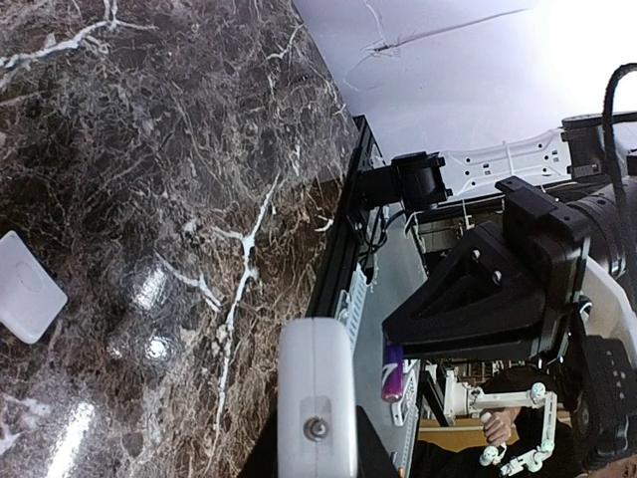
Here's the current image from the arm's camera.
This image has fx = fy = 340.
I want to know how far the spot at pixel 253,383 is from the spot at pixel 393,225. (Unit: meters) 0.529 meters
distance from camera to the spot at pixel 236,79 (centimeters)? About 31.9 centimeters from the camera.
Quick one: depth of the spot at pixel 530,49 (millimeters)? Depth: 486 millimeters.
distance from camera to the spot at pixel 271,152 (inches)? Roughly 14.0 inches.
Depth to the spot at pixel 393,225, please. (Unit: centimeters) 72.3 centimeters or so.
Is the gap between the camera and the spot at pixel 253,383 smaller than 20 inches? yes
